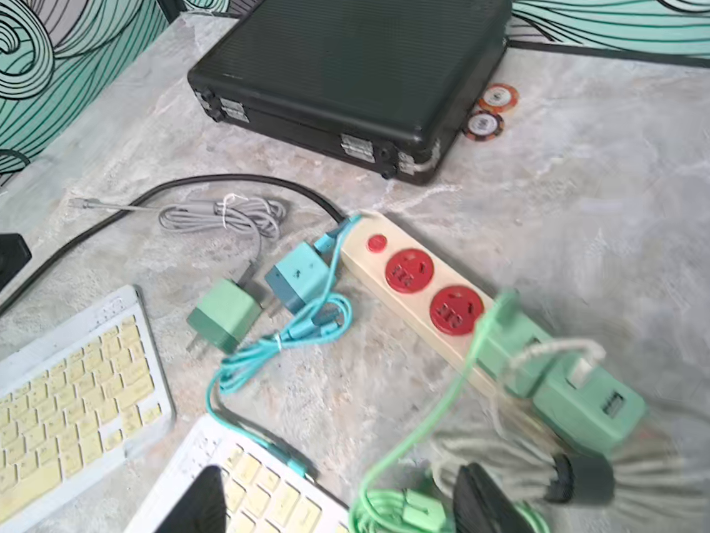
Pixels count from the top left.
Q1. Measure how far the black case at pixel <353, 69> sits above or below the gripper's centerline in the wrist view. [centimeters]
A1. Up 5.0 centimetres.

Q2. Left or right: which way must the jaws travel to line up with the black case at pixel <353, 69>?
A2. Right.

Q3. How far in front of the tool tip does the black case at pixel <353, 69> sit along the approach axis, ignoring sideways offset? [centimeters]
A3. About 38.1 centimetres.

